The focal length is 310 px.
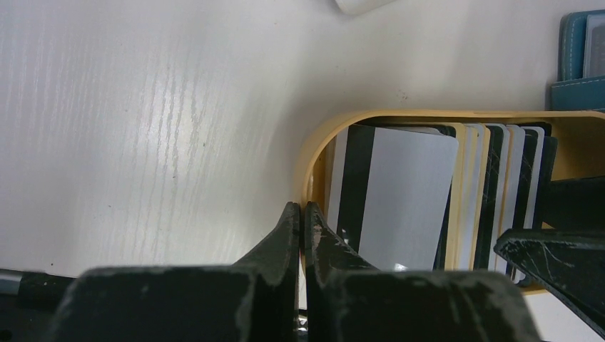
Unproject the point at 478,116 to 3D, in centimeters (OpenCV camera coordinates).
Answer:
(9.2, -3.0, 16.6)

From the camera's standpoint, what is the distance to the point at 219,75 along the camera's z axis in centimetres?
15.9

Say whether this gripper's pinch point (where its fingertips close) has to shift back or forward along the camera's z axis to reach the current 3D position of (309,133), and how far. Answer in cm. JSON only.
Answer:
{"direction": "forward", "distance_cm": 2.5}

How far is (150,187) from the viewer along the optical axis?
16.3 centimetres

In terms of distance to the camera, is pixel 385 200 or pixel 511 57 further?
pixel 511 57

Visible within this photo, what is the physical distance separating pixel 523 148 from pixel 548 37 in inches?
3.41

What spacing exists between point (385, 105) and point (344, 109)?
2.5cm

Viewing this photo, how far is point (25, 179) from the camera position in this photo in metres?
0.151

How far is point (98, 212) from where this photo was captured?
0.525ft

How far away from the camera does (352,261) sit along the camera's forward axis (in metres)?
0.080

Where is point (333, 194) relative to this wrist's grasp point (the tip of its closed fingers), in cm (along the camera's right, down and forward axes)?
(1.5, -0.7, 0.7)

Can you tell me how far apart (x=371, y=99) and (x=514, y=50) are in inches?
3.89

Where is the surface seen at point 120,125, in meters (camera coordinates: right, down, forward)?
(-0.094, -0.024, 0.155)

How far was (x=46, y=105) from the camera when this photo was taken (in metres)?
0.146

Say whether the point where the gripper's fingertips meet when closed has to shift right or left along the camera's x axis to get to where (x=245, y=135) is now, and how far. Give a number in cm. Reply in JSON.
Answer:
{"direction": "left", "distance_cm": 3.2}

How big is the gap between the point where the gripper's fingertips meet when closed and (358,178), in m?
0.031

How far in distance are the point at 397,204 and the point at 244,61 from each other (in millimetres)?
107

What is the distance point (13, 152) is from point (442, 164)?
20.6 centimetres

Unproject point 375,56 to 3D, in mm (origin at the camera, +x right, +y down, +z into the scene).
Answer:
(38, -65, 174)

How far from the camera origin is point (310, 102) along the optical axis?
0.171 metres

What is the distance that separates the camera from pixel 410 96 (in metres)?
0.182

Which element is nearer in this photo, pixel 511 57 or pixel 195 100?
pixel 195 100

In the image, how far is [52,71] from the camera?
144 millimetres

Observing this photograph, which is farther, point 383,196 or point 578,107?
point 578,107

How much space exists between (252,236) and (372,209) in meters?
0.071
